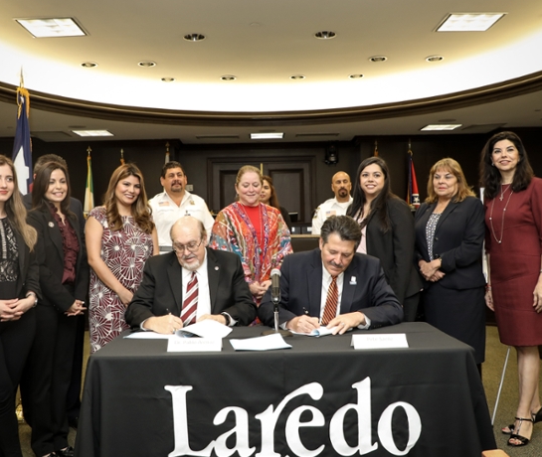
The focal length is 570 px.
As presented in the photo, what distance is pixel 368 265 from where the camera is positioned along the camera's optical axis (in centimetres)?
274

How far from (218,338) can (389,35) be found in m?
4.77

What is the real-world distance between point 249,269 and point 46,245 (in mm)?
1110

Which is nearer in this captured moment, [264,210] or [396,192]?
[264,210]

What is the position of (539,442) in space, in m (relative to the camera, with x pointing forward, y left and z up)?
(3.29, -1.53, -1.22)

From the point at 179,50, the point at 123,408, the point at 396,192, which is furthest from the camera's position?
the point at 396,192

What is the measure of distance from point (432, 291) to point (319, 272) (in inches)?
38.9

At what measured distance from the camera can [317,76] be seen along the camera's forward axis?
7.72m

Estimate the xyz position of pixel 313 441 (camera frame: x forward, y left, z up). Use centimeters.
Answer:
(203, -15, -76)

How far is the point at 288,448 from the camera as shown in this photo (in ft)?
6.63

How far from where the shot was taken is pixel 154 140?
991cm

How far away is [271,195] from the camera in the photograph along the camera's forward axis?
5.46m

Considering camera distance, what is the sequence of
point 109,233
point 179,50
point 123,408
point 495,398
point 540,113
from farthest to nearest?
point 540,113, point 179,50, point 495,398, point 109,233, point 123,408

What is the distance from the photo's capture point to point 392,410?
2.05 metres

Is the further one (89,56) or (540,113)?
(540,113)

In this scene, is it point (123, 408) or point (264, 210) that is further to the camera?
point (264, 210)

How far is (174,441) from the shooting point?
2.00 metres

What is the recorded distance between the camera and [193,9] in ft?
16.9

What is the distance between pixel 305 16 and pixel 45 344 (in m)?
3.93

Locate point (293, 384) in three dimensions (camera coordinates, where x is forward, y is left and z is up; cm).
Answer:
(203, -8, -56)

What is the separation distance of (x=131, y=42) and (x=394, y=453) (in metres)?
5.27

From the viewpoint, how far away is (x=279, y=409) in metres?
2.02

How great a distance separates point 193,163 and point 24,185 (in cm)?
576
